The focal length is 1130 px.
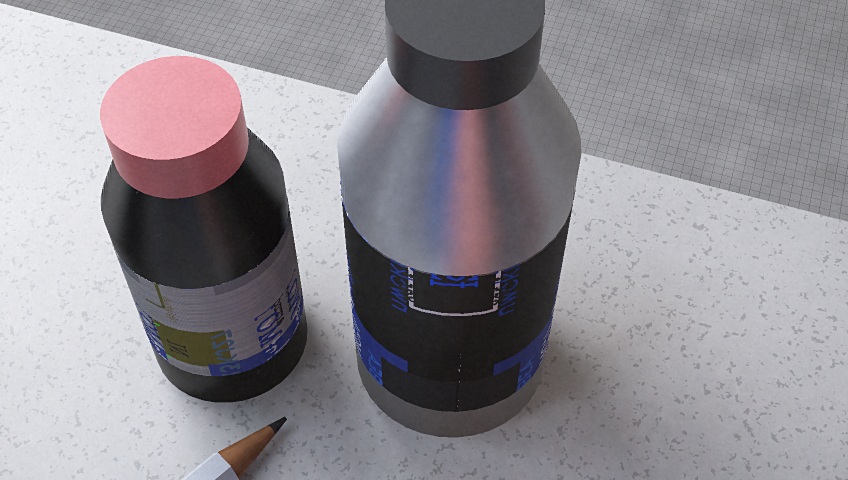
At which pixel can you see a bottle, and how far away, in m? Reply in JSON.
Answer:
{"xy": [202, 230], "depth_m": 0.249}

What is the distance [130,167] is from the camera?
0.782 ft

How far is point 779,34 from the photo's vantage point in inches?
51.44

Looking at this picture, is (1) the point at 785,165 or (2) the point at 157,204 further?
(1) the point at 785,165

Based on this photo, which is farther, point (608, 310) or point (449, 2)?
point (608, 310)

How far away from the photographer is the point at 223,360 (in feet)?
0.944

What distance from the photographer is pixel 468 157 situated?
0.719ft

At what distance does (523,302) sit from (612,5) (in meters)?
1.136

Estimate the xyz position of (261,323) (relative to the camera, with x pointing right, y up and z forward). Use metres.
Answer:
(-0.041, -0.021, 0.282)

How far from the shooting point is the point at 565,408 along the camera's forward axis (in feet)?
1.002

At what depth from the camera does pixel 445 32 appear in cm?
20.6

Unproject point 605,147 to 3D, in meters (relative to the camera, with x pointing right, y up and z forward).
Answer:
(0.194, 0.099, 1.206)

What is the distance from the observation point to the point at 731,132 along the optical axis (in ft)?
3.998

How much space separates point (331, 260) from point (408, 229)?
10.8cm

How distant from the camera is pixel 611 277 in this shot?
0.330 metres

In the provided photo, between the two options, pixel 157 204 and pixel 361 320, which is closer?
pixel 157 204

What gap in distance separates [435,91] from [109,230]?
0.301 ft

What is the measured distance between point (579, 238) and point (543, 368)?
4.6cm
